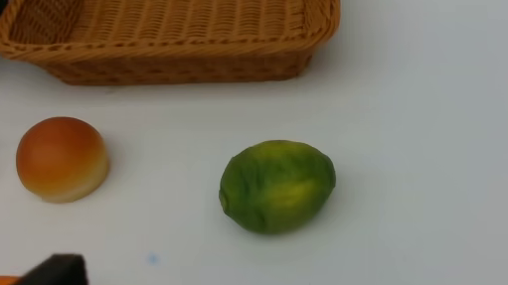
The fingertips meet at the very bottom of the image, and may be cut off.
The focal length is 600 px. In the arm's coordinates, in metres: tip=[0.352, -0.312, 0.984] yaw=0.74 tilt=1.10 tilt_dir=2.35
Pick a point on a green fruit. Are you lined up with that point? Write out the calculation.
Green fruit: at (275, 187)
Going straight down, the gripper lands: below the picture
Offset right in the picture ≈ -0.033 m
Offset up in the picture ≈ 0.174 m
Picture right, in the arm's axes = (cos(yaw), sin(yaw)) = (cos(0.74), sin(0.74)) = (0.738, 0.674)
Picture up, in the arm's axes = (-sin(yaw), cos(yaw)) = (-0.674, 0.738)
Move = offset right · picture right + offset up · picture up = -0.033 · (0.738, 0.674) + 0.174 · (-0.674, 0.738) = (-0.142, 0.106) m
Goal = tip + move = (0.352, -0.312) + (-0.142, 0.106) = (0.210, -0.206) m
Length of the move = √((-0.142)² + 0.106²) = 0.177 m
Lined up (within 0.02 m)? 0.177 ≥ 0.02, so no
